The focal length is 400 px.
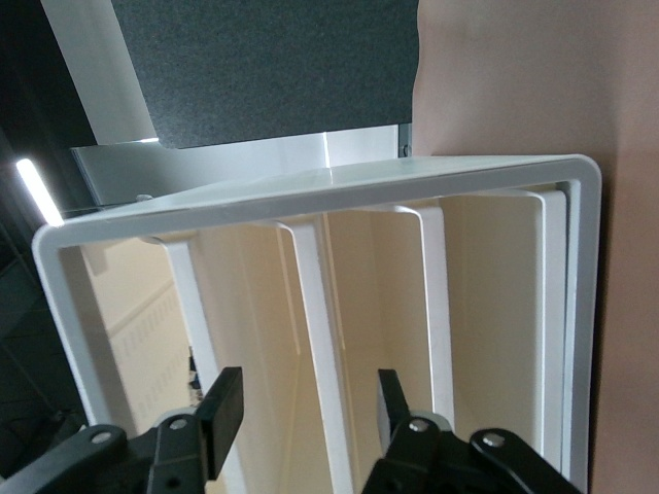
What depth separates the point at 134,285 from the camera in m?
0.27

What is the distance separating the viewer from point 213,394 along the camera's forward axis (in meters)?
0.13

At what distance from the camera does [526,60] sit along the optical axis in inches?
10.59

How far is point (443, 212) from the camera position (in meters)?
0.21

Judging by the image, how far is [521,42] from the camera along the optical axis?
27.3 cm

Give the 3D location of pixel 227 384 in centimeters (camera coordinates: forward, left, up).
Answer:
(14.3, 3.8, -4.8)

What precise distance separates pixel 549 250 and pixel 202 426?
194 mm

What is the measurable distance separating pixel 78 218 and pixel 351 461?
0.21 meters

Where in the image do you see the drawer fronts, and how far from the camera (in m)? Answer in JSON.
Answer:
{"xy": [361, 308], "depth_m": 0.567}

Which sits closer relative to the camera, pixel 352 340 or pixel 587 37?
pixel 587 37

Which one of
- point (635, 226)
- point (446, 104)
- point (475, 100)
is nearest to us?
point (635, 226)

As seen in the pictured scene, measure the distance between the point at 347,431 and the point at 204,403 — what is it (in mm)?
137

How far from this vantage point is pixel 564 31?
8.89 inches

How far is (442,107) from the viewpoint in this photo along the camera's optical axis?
0.47 m

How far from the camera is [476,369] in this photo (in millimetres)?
361

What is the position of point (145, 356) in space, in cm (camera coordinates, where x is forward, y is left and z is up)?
(28.1, 13.2, -7.4)

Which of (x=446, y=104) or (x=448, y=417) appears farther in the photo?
(x=446, y=104)

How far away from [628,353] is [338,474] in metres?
0.17
